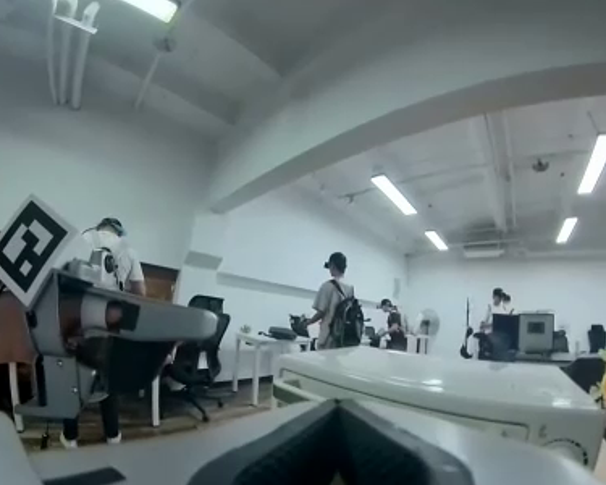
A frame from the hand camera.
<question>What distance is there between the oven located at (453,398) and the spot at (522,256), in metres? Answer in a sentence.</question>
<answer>As the crow flies, the oven located at (453,398) to the spot at (522,256) is 5.76 meters.</answer>
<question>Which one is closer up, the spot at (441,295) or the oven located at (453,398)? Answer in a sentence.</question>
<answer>Of the spot at (441,295) and the oven located at (453,398), the one in front from the camera's view is the oven located at (453,398).</answer>
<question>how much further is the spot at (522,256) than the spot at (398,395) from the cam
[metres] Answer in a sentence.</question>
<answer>Along the optical axis, the spot at (522,256) lies beyond the spot at (398,395) by 3.66 meters.</answer>
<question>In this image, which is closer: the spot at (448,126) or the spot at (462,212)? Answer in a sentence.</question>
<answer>Between the spot at (462,212) and the spot at (448,126), the nearer to the camera turns out to be the spot at (448,126).</answer>
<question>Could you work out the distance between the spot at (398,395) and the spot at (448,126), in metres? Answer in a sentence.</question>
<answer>In the real scene, the spot at (398,395) and the spot at (448,126) are separated by 3.27 meters, point to point.</answer>
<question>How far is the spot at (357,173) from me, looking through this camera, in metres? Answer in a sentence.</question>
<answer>From the viewpoint of this photo, the spot at (357,173) is 3.70 meters away.</answer>
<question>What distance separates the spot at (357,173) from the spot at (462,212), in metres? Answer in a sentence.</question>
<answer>The estimated distance from the spot at (462,212) to the spot at (357,173) is 2.41 meters.</answer>
